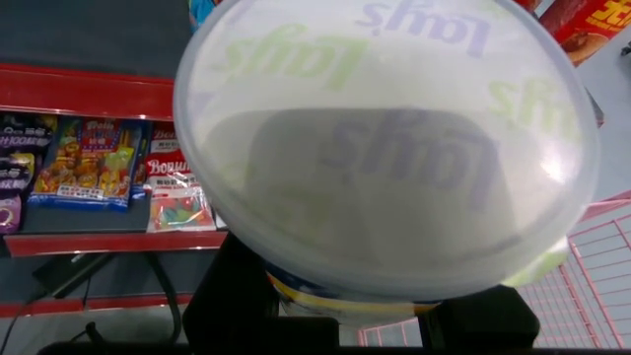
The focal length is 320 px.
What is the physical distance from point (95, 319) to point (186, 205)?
55.9cm

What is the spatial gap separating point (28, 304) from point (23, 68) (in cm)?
88.5

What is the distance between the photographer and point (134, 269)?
947 millimetres

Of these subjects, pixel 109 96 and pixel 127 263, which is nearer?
pixel 109 96

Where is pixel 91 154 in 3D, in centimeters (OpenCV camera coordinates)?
(-44.3, -4.3, 64.3)

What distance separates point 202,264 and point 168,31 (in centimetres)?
81.2

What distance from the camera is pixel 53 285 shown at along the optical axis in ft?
2.833

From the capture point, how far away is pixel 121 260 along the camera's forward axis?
951 mm

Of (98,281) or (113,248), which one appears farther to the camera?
(98,281)

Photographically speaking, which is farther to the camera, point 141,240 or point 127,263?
point 127,263

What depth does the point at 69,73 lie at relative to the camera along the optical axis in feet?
0.923

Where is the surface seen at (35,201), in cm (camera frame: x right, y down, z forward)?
(-51.1, 4.8, 59.5)

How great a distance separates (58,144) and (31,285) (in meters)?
0.490

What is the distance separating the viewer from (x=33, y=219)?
59.4 cm

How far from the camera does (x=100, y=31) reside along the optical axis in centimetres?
30.9

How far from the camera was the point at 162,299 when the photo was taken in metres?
0.931

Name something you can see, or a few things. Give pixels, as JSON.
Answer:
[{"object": "clear-lidded chip can", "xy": [385, 148]}]

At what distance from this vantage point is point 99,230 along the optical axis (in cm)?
61.2
